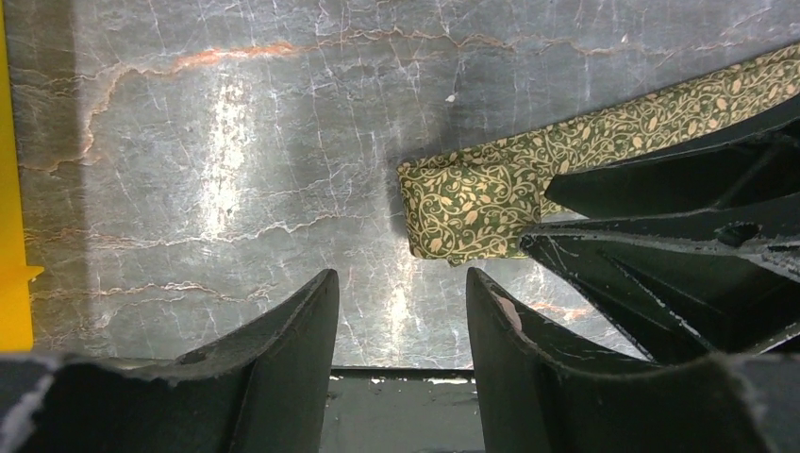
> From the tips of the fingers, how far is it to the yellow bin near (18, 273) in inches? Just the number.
6.6
